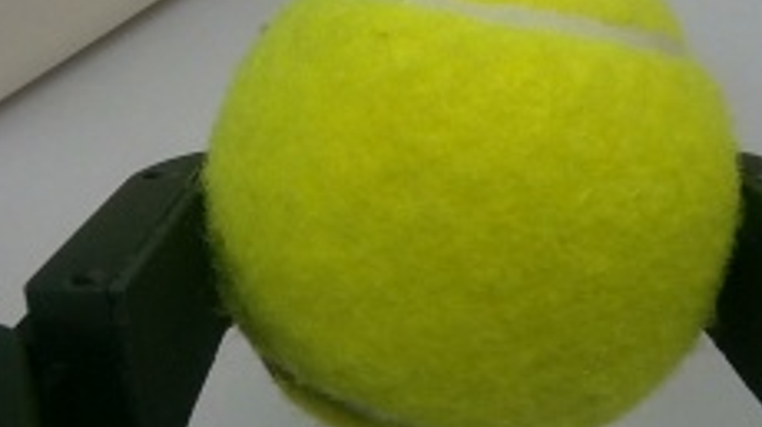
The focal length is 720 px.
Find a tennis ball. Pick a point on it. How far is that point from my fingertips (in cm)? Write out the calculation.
Where the fingertips would meet: at (466, 256), depth ≈ 11.2 cm
Tennis ball: at (472, 160), depth ≈ 7.1 cm
Forward = object depth − fingertip depth = 7.1 − 11.2 = -4.1 cm
Right of the fingertips ≈ -0.3 cm
Down from the fingertips ≈ -1.2 cm
Distance = √(forward² + right² + down²) = √((-4.1)² + (-0.3)² + (-1.2)²) = 4.3 cm
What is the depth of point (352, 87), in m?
0.07
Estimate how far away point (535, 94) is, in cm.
7.2
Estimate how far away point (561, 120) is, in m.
0.07
